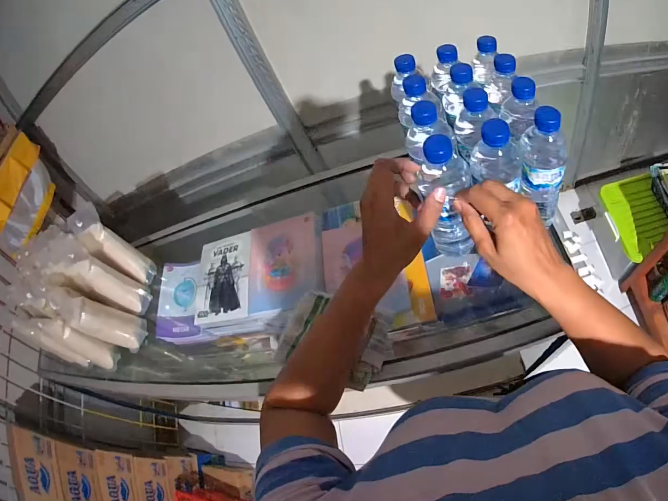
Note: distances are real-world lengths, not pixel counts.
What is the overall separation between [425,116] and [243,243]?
0.54 m

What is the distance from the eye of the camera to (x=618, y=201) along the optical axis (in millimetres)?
1049

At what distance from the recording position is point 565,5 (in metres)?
0.73

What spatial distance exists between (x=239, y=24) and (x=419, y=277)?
2.985ft

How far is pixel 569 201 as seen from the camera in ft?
4.92

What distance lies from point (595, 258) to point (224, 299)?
1619 mm

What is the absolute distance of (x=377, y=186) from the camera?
13.74 inches

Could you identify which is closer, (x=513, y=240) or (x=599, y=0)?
(x=513, y=240)

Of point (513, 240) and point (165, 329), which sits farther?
point (165, 329)

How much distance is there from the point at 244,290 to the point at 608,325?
660 millimetres

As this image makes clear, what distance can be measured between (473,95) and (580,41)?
1.02 m

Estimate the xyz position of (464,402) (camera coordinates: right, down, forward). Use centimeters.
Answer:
(13.5, 17.6, 33.1)

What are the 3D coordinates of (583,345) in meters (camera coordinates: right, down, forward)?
(0.279, 0.124, 0.301)

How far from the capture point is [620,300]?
3.806 feet

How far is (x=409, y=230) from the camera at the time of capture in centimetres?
34.3

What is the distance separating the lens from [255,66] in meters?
0.98

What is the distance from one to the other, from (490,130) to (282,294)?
0.50m

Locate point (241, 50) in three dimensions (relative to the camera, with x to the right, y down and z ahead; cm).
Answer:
(-33.7, -62.4, 93.1)

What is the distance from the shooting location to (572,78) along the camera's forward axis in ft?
3.02

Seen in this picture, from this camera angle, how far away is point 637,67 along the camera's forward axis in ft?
2.66
